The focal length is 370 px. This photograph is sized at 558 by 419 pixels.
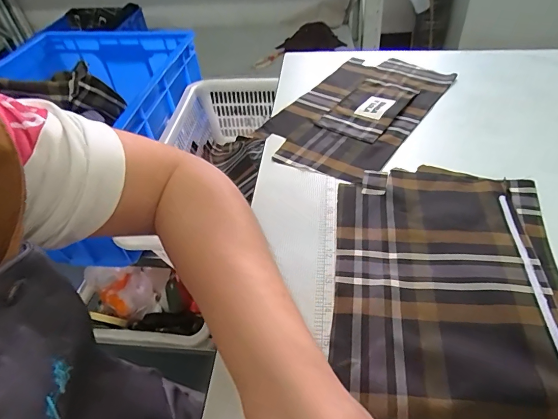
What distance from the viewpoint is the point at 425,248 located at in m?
0.299

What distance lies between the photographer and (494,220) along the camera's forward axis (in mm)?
313

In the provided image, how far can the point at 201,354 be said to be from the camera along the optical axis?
90.4cm

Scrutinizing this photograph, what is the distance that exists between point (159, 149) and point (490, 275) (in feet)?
0.878

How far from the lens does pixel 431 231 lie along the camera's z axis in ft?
1.016

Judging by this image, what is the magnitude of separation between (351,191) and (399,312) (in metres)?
0.135

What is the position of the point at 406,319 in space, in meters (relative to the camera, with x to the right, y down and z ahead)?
(0.091, 0.079, 0.258)

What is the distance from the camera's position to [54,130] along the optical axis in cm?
23.2

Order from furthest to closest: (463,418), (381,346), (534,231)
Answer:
(534,231)
(381,346)
(463,418)

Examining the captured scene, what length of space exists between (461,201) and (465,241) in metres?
0.052

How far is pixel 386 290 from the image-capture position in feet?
0.912

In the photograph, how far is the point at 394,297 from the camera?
0.895 feet

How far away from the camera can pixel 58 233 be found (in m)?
0.230

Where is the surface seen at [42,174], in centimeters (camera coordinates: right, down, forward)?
(-13.0, -2.0, 21.9)

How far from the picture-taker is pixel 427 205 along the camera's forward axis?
33.5cm

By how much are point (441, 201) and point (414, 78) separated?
0.259 meters

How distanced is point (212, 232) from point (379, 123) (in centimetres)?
27.8

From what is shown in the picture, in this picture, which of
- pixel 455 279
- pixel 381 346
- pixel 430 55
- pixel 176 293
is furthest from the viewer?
pixel 176 293

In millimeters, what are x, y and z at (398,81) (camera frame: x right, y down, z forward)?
(169, -180, 510)

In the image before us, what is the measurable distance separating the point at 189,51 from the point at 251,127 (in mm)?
221

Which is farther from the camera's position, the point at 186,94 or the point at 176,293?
the point at 176,293

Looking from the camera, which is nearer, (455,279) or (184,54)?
(455,279)

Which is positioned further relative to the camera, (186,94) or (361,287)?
(186,94)
